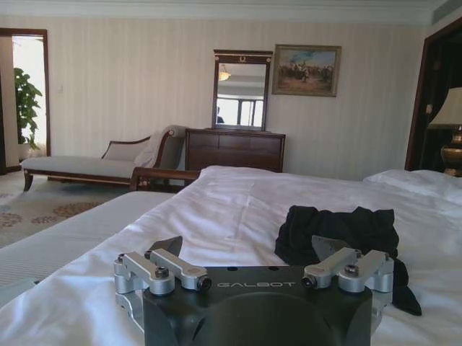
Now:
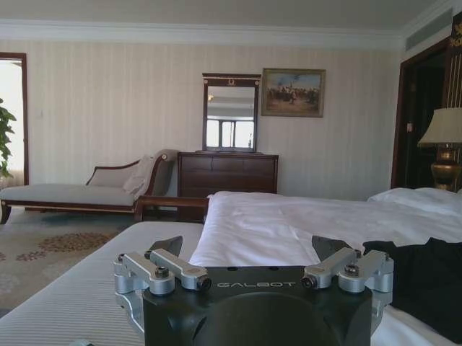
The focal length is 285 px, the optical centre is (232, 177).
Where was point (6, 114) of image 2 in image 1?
[32, 90]
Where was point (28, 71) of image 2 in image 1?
[49, 47]
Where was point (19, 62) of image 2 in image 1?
[41, 38]
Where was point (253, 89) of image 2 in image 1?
[264, 66]
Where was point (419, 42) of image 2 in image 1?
[447, 15]
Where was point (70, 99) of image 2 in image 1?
[87, 75]
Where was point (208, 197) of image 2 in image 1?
[201, 170]
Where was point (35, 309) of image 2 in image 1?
[7, 253]
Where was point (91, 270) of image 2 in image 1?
[69, 227]
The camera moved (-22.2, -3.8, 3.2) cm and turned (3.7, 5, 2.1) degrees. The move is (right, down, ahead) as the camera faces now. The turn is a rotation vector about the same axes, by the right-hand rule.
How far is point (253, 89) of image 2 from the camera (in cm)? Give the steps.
In image 1: (264, 66)
Lens distortion: small
Without the rotation = (264, 66) rotated by (-3.7, -5, -2.1) degrees = (235, 87)
Shift in x = 235 − 253 = -18 px
Pixels from centre = 235 − 232 = 3 px
Depth = (focal length × move right − pixels from centre × move ahead) ÷ shift = (285 × (-22.2) − 3 × 3.2) ÷ (-18) = (-6327 − 9.6) ÷ (-18) = -6336.6 ÷ (-18) = 352.0 cm
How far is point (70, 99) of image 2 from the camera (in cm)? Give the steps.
In image 1: (87, 75)
Lens distortion: small
Without the rotation = (87, 75) rotated by (-3.7, -5, -2.1) degrees = (54, 97)
Shift in x = 54 − 70 = -16 px
Pixels from centre = 54 − 232 = -178 px
Depth = (focal length × move right − pixels from centre × move ahead) ÷ shift = (285 × (-22.2) − (-178) × 3.2) ÷ (-16) = (-6327 − (-569.6)) ÷ (-16) = -5757.4 ÷ (-16) = 359.8 cm
